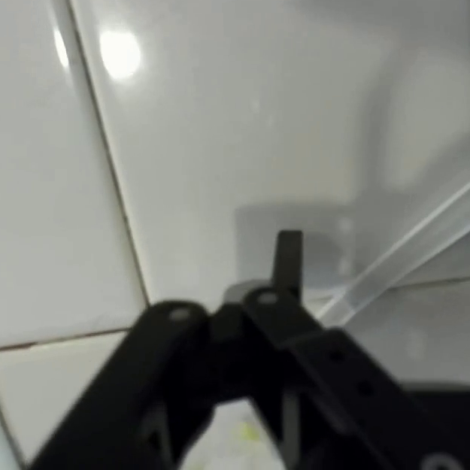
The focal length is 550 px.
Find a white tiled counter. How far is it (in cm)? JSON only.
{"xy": [247, 117], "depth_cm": 15.9}
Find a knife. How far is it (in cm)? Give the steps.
Pixel: (439, 236)
Edges: (426, 216), (449, 246)
Size in the image = sqrt((449 - 426)**2 + (246 - 216)**2) = 38 px
True size ~ 1.3 cm
Depth = focal length * true size / size in the image = 550 * 1.3 / 38 = 18.8 cm
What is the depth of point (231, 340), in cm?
11.5
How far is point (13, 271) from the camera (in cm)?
16.9
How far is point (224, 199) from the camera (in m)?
0.17
